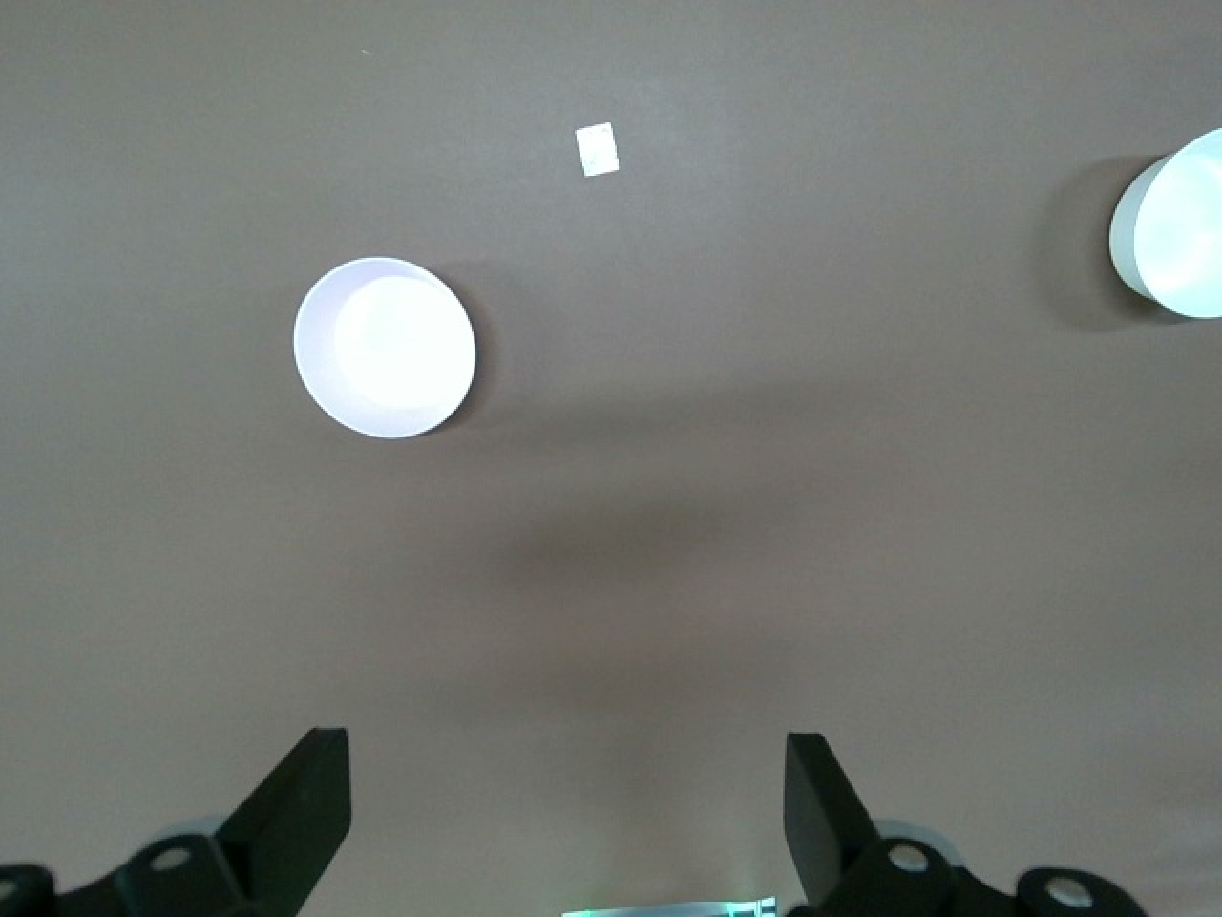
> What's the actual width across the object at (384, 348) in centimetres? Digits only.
12.3
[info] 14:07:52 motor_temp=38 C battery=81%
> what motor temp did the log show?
38 C
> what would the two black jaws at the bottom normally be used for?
gripping and picking things up
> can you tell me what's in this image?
a plain grey-brown surface with two round white containers, one cut off at the right edge, plus a small white square and black gripper jaws at the bottom.
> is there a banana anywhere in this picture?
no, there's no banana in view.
